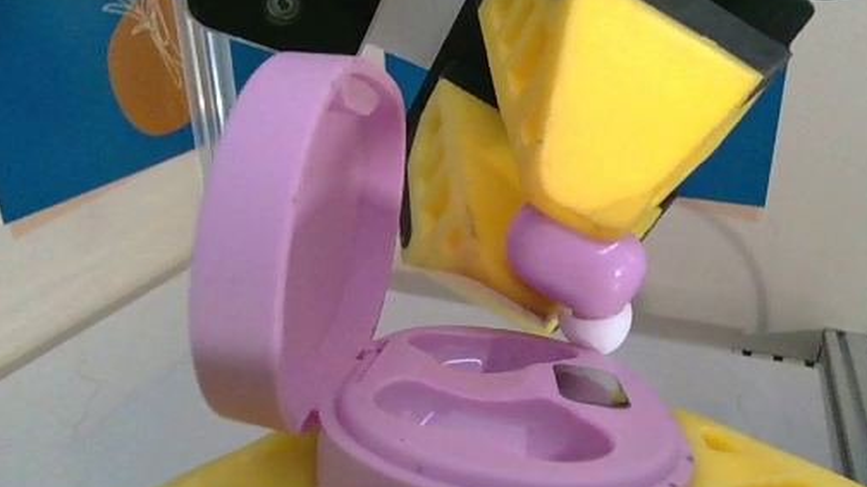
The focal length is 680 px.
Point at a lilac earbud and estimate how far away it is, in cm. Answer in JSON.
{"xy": [590, 274], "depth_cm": 9.3}
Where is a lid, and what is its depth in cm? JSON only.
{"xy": [277, 334], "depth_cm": 5.8}
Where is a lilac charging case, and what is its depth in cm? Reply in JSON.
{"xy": [491, 484], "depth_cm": 5.6}
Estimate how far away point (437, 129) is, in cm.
14.5
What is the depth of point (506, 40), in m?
0.12
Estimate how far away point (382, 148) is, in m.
0.10
